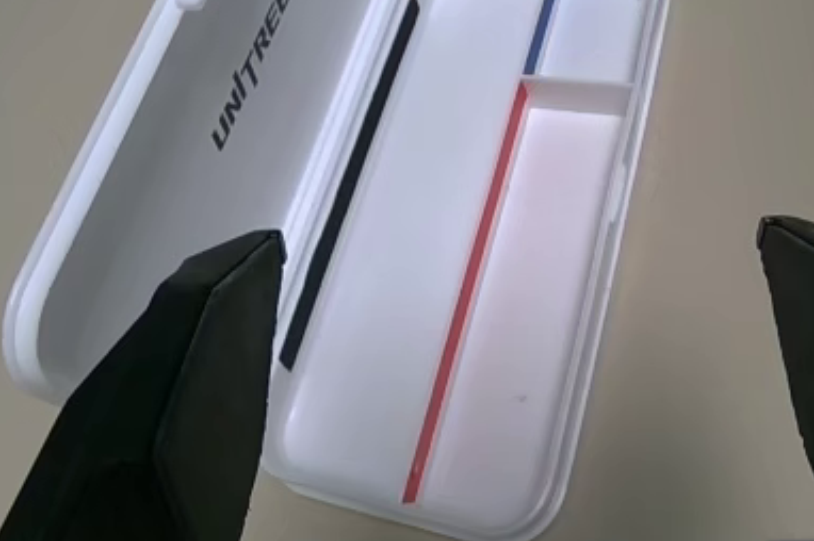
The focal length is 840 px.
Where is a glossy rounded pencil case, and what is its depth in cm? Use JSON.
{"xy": [499, 241], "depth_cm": 25.4}
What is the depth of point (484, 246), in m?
0.255
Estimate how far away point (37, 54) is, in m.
0.334
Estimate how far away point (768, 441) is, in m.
0.214
